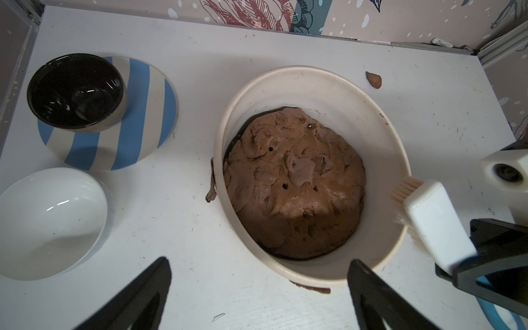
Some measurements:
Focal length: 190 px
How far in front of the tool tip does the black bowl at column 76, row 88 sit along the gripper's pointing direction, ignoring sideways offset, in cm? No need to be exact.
About 24 centimetres, forward only.

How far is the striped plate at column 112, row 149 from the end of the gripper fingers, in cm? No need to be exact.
32 centimetres.

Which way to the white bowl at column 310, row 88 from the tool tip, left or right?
I'd say right.

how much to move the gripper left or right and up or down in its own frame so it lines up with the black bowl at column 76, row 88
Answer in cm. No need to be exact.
Move the gripper 28 centimetres left and 5 centimetres up.

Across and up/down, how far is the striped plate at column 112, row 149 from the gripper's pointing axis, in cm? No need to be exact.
Move 24 centimetres left and 3 centimetres down.

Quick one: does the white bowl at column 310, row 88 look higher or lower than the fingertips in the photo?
In the photo, the white bowl at column 310, row 88 appears higher than the fingertips.

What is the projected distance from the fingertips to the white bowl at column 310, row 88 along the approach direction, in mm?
Close to 181 millimetres.

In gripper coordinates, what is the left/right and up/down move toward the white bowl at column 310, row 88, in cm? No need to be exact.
Go 6 centimetres right and 6 centimetres up.

